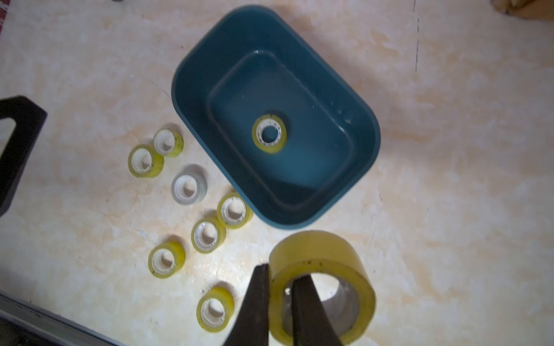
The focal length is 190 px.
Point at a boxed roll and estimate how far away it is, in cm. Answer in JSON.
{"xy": [270, 133], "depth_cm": 29.1}
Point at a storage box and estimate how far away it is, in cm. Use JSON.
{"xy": [179, 99], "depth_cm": 25.3}
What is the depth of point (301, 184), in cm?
27.9
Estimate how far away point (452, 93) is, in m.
0.265
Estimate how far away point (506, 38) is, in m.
0.262
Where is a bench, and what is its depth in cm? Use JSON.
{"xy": [449, 150], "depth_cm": 25.9}
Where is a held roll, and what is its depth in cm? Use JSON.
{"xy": [324, 254], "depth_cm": 7.9}
